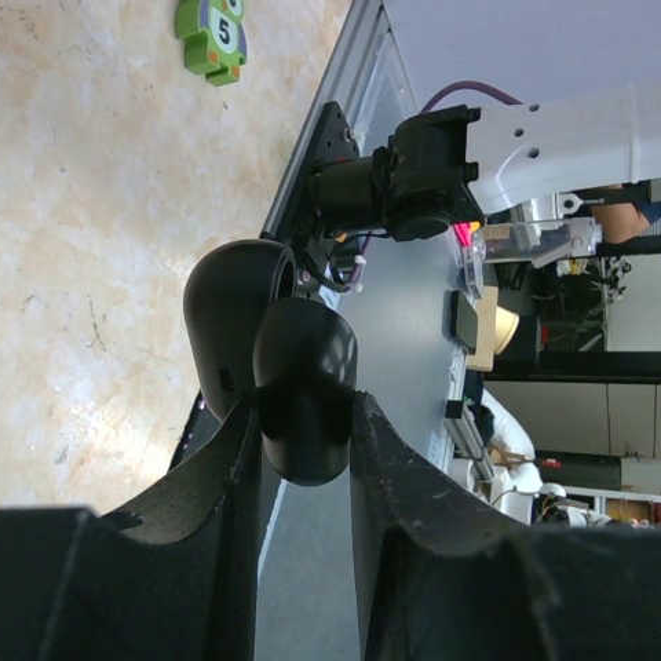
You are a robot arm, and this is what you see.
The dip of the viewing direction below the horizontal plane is 27 deg.
